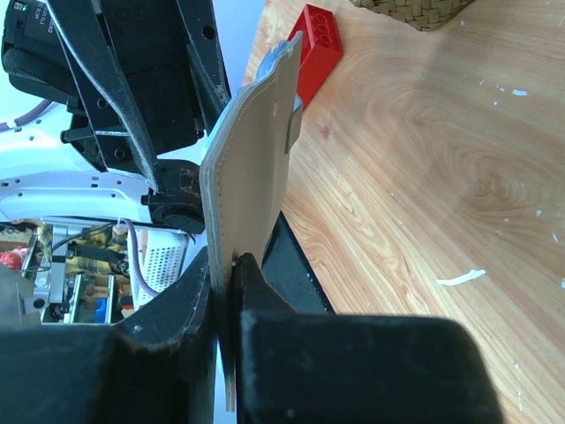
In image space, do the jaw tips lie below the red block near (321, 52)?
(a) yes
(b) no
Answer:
a
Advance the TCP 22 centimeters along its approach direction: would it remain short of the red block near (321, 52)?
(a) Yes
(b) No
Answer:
a
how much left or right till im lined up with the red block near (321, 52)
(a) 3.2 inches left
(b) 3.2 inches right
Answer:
b
